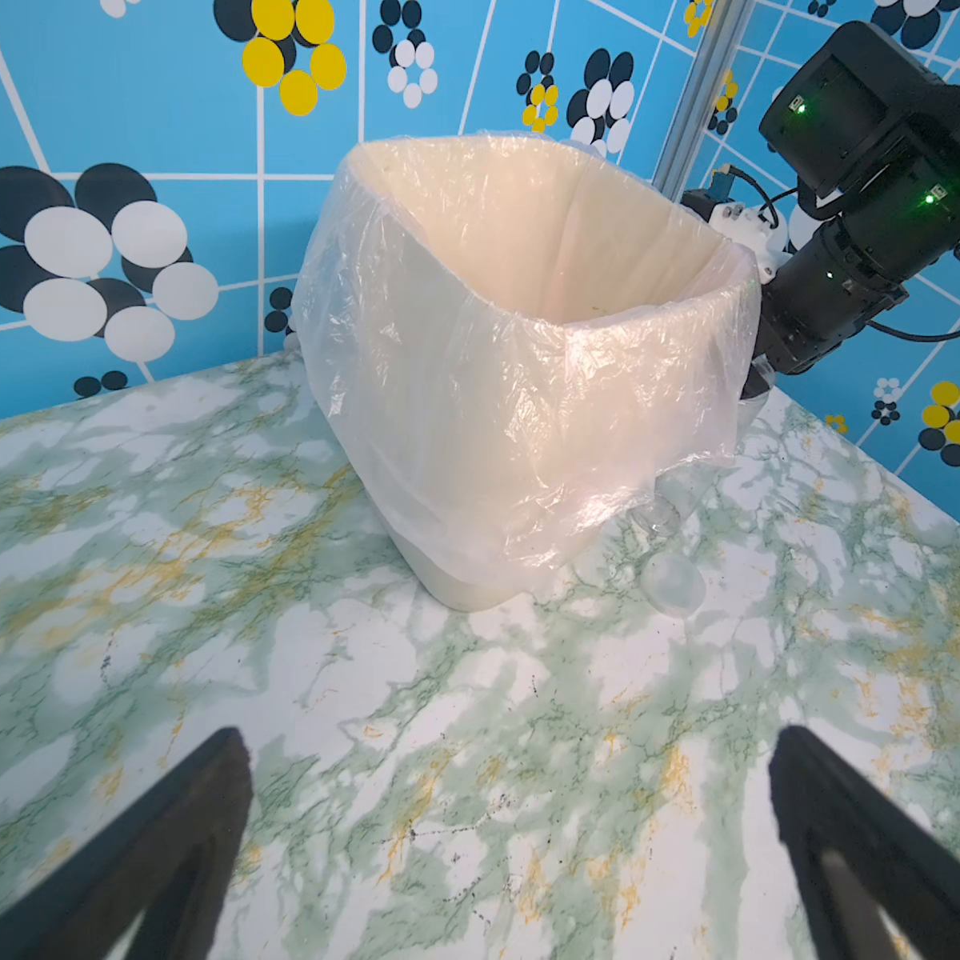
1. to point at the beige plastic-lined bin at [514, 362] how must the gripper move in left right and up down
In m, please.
right by 0.006; up by 0.015
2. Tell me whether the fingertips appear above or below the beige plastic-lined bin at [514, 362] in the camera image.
below
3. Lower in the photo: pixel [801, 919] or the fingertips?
pixel [801, 919]
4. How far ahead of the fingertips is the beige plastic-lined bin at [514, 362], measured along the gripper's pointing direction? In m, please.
0.162
